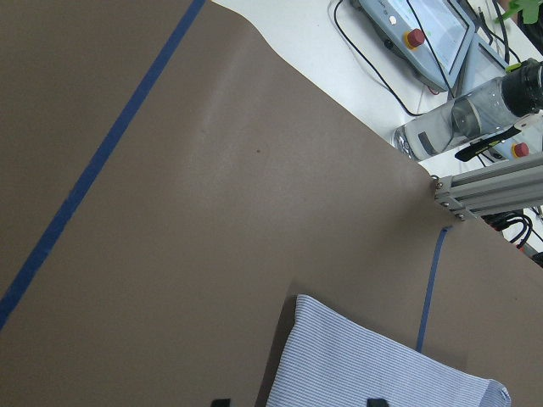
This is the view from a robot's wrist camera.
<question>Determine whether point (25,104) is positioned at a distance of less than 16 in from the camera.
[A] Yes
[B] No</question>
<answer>A</answer>
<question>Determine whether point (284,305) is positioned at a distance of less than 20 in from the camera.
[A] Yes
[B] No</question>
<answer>A</answer>
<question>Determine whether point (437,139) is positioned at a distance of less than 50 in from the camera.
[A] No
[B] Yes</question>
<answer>B</answer>
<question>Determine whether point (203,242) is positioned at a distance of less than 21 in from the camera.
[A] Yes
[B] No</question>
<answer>A</answer>
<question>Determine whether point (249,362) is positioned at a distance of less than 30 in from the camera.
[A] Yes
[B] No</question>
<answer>A</answer>
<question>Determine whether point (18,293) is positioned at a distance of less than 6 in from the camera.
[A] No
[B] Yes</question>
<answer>A</answer>
